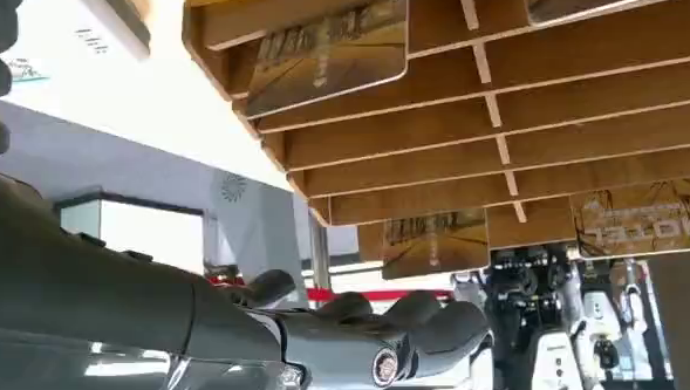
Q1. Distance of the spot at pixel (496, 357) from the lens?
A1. 78.2 in

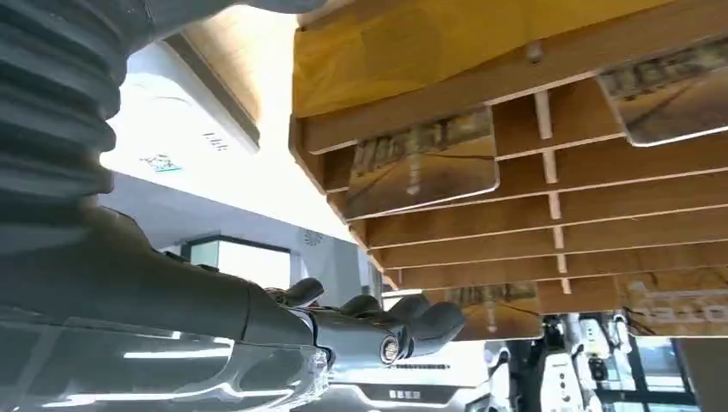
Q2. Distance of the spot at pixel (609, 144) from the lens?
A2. 6.4 in

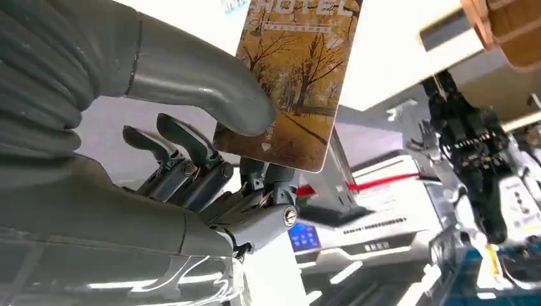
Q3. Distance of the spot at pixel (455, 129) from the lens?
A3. 71.4 in

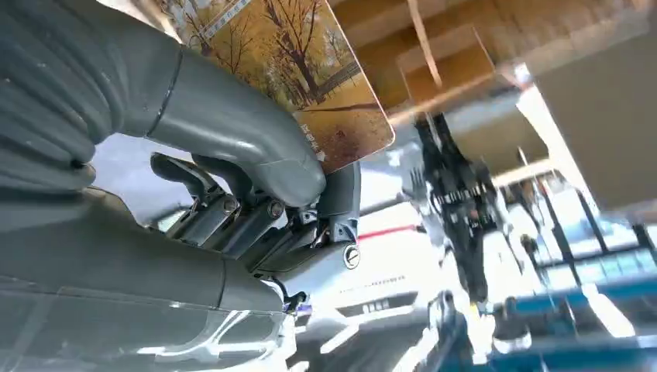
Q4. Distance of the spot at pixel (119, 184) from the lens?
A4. 111.5 in

